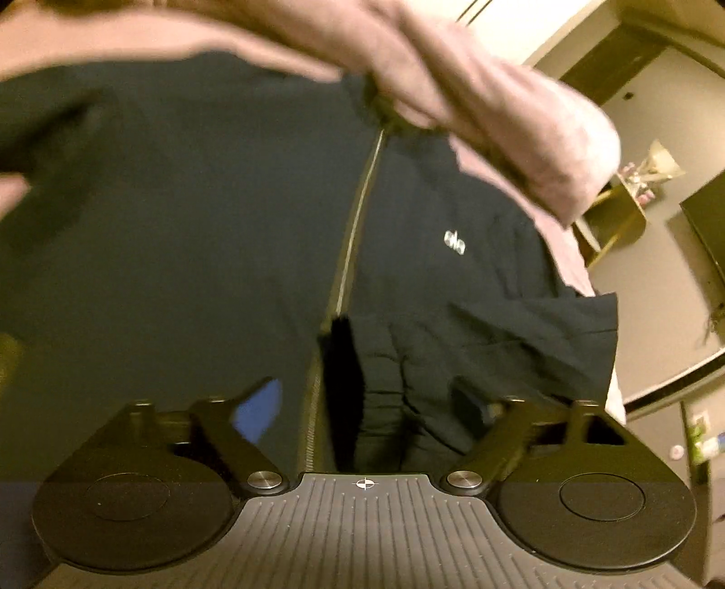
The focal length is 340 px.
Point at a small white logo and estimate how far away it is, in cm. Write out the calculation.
Location: (454, 243)
Edges: (447, 231), (463, 255)
Size in pixels = √((463 − 447)² + (255 − 231)²) = 29 px
Actual size ≈ 2.8 cm
Depth = focal length × actual size ÷ size in pixels = 340 × 2.8 ÷ 29 = 32.8 cm
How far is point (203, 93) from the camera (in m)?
0.22
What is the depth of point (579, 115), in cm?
50.5
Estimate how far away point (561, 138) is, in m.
0.49
